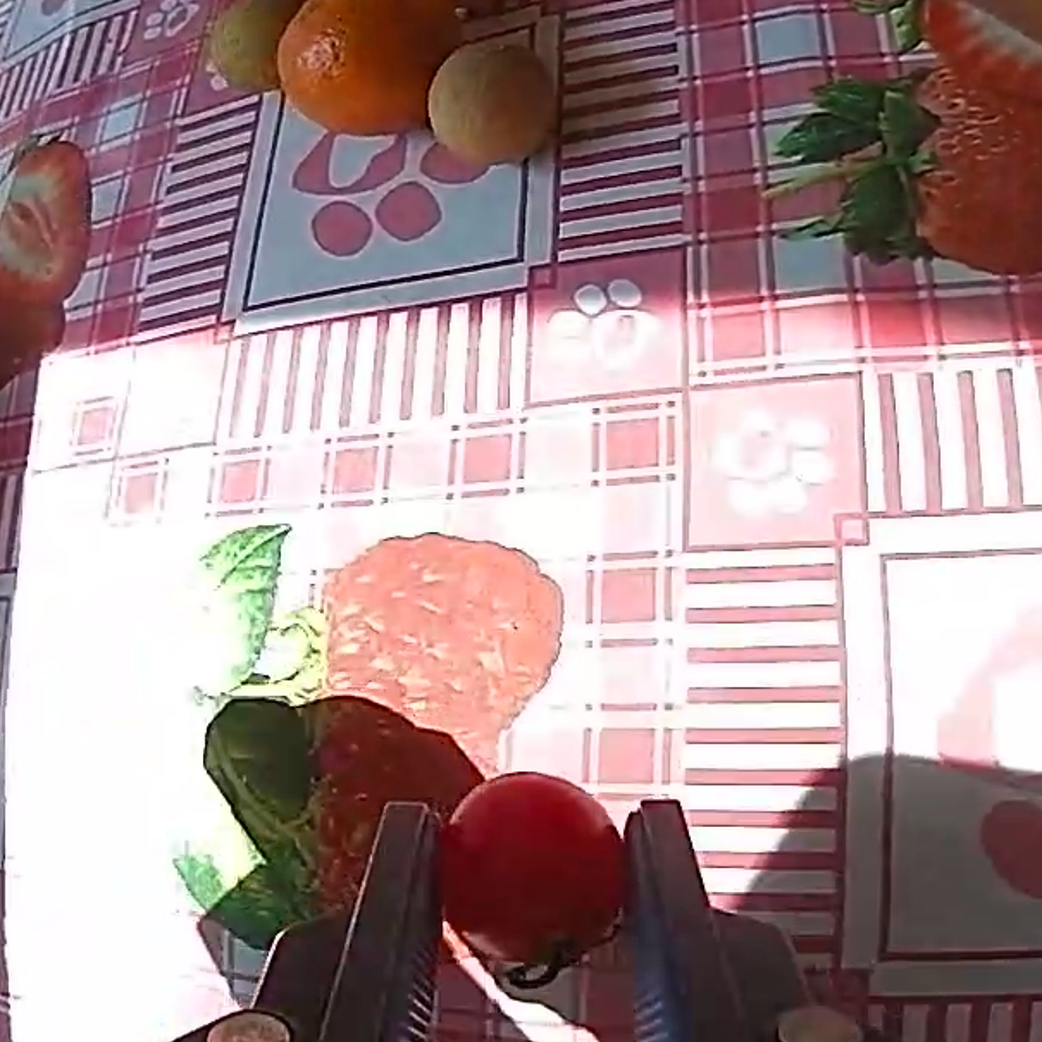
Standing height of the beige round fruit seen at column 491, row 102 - 2.2cm
